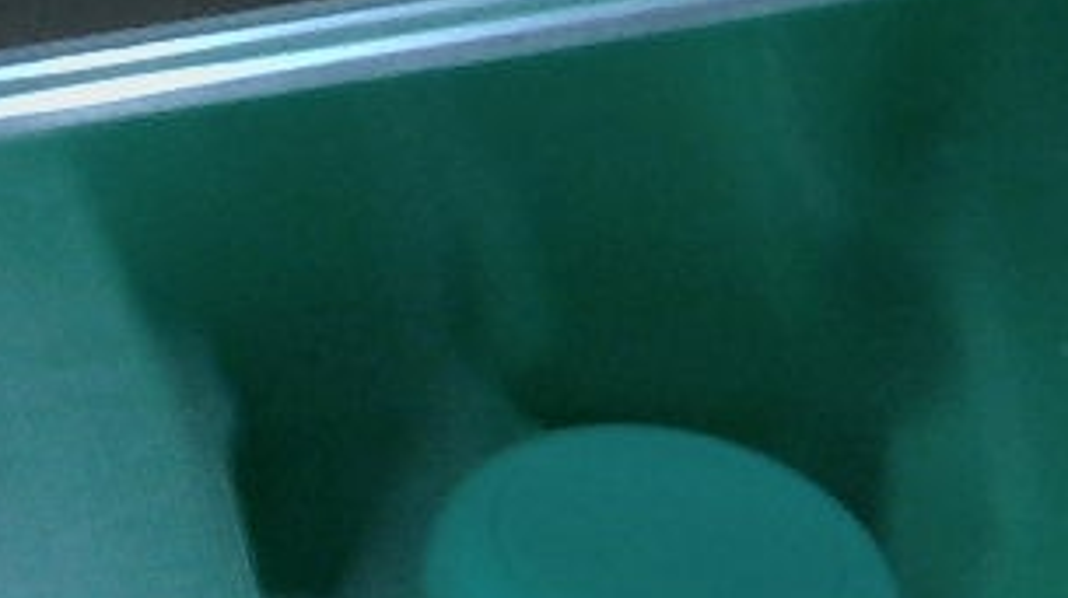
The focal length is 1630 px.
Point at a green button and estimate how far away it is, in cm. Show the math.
Location: (660, 585)
Opposite edges: (428, 594), (894, 594)
Apparent size = 894 − 428 = 466 px
Real size ≈ 3.7 cm
Depth = focal length × real size / apparent size = 1630 × 3.7 / 466 = 12.9 cm
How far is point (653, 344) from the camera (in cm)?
14.5
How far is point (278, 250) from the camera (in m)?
0.143
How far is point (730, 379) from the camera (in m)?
0.146
